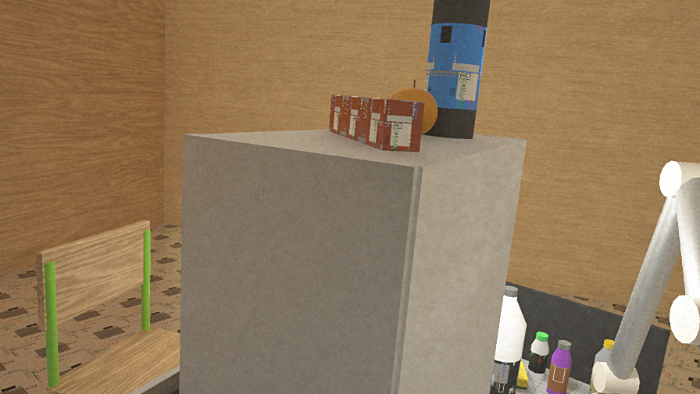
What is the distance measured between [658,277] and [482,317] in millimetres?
582

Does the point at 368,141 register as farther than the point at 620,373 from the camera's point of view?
No

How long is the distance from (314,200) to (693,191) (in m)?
0.841

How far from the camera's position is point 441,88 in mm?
683

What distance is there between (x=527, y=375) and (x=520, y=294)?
41.4cm

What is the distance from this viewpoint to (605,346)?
1.259 metres

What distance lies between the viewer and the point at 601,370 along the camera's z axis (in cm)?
118.8

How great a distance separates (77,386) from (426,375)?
1.317 metres

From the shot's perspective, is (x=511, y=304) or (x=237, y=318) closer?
(x=237, y=318)

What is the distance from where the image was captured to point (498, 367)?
1119 mm

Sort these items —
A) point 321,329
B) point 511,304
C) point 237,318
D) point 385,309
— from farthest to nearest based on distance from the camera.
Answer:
1. point 511,304
2. point 237,318
3. point 321,329
4. point 385,309

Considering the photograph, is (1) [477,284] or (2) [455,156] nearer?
(2) [455,156]

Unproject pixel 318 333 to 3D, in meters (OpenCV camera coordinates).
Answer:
(-0.026, 0.110, 0.408)

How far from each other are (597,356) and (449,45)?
3.232 ft

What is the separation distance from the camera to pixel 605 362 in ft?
4.103

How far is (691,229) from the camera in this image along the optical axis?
85.8 centimetres

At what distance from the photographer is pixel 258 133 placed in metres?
0.521

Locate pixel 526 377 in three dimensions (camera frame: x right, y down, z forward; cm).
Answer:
(45.4, 46.6, 129.8)

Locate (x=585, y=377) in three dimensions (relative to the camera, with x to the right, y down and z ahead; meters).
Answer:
(0.761, 0.582, 1.627)

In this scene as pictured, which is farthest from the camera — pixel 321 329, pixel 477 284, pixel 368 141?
pixel 477 284

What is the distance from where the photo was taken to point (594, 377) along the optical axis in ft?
3.988

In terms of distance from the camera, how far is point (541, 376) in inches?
53.27

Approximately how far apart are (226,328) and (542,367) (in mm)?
1143
